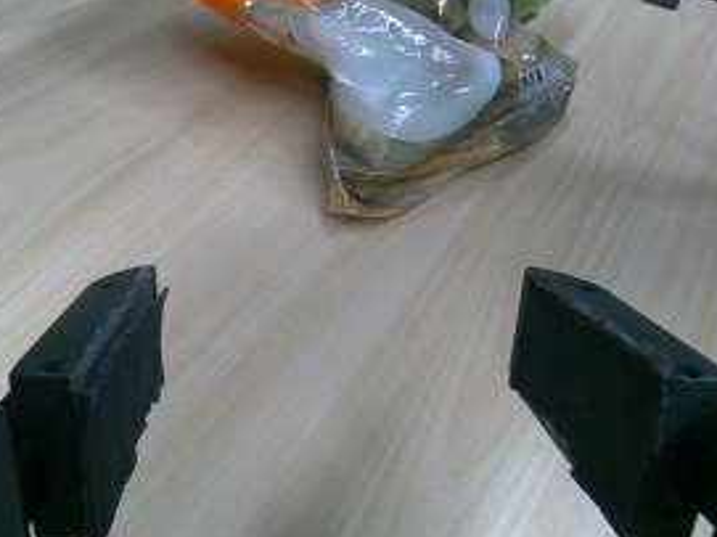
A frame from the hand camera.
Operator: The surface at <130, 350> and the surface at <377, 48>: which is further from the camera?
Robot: the surface at <377, 48>
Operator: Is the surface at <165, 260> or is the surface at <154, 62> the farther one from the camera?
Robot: the surface at <154, 62>
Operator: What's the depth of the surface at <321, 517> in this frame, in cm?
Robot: about 14.8 centimetres
